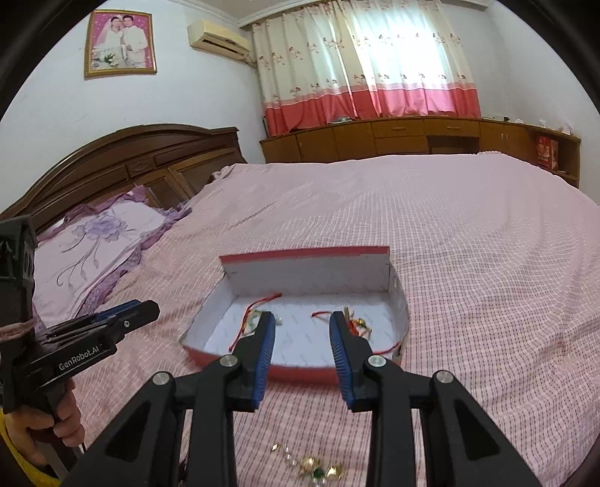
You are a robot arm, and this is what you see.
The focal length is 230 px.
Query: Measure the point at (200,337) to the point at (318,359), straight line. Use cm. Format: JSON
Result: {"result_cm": 17.7}
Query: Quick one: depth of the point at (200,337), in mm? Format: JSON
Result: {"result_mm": 305}
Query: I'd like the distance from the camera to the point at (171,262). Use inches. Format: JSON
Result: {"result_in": 22.6}
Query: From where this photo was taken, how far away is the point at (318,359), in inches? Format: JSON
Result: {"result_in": 10.3}
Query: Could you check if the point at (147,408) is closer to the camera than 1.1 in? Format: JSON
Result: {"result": false}
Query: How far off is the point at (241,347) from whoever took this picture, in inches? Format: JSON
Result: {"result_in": 3.5}
